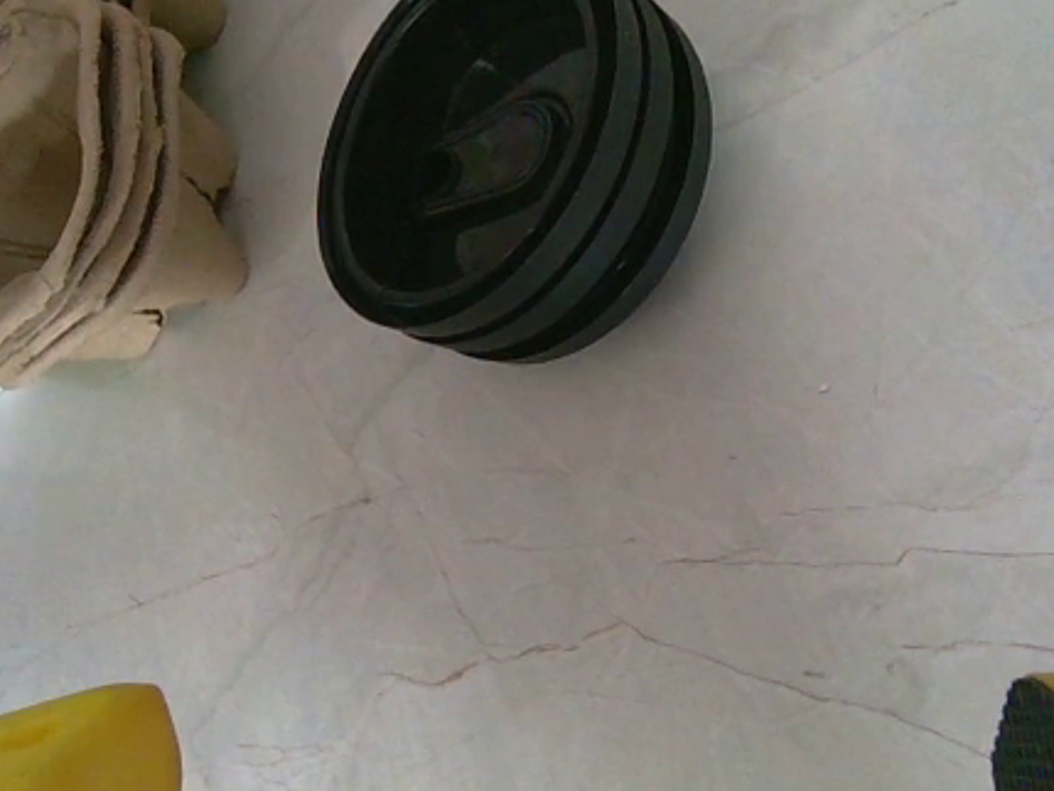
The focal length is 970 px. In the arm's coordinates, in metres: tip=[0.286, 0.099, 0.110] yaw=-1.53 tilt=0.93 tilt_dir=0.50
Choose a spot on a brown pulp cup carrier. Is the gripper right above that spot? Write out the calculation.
Brown pulp cup carrier: at (72, 146)
Spot straight below the gripper: (872, 719)
Error right in the image ≈ -0.205 m
Error up in the image ≈ 0.160 m
Image right, in the arm's axes = (cos(yaw), sin(yaw)) = (cos(-1.53), sin(-1.53)) = (0.041, -0.999)
Image up, in the arm's axes = (-sin(yaw), cos(yaw)) = (0.999, 0.041)
Move = error right * image right + error up * image up = -0.205 * (0.041, -0.999) + 0.160 * (0.999, 0.041) = (0.151, 0.211) m
Target = tip + move = (0.286, 0.099) + (0.151, 0.211) = (0.437, 0.310) m
Length of the move = sqrt(0.151^2 + 0.211^2) = 0.259 m
Lined up (within 0.02 m)? 0.259 >= 0.02, so no
